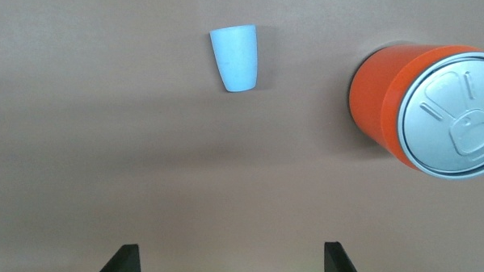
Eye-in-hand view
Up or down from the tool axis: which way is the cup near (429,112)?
Move up.

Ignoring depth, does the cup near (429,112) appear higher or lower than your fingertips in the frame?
The cup near (429,112) is higher in the frame.

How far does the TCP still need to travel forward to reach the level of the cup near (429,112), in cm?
23.2 centimeters more.

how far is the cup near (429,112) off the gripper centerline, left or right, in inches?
Just about 9.2 inches to the right.

